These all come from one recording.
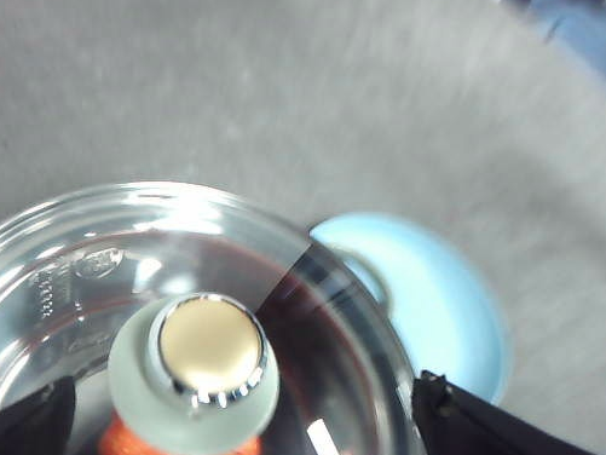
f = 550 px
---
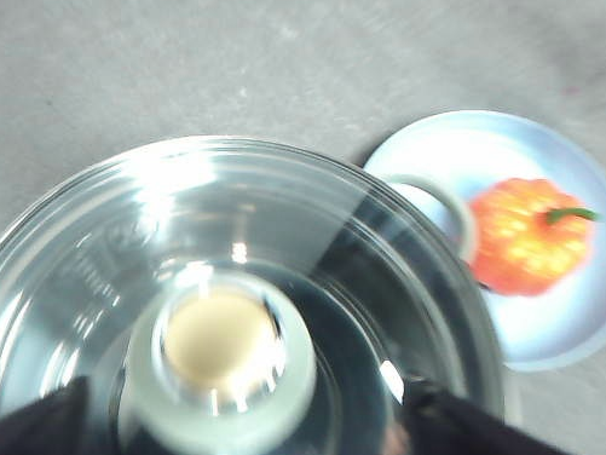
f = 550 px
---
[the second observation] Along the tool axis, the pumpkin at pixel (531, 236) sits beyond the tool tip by 221 mm.
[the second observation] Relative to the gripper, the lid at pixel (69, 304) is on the left.
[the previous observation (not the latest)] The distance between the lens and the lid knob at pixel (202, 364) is 200 mm.
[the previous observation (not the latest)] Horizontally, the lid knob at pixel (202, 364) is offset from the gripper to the left.
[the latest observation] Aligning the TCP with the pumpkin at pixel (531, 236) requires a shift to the right.
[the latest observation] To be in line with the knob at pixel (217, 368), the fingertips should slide 10 mm left.
